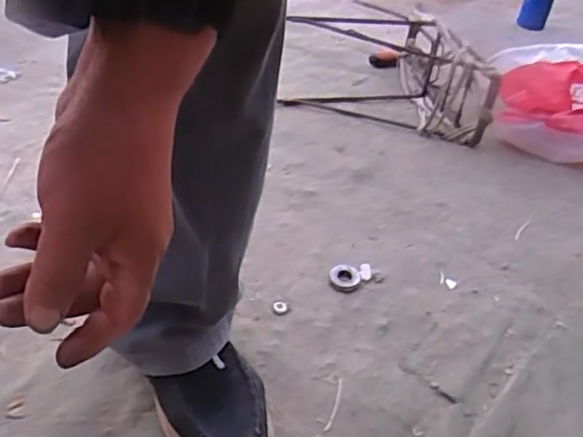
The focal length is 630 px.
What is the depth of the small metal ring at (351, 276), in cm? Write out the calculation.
Edge pixels: (328, 278), (373, 277)
Real size ≈ 5.8 cm
Size in pixels = √((373 − 328)² + (278 − 277)²) = 45 px
Depth = focal length × real size / size in pixels = 630 × 5.8 / 45 = 81.2 cm
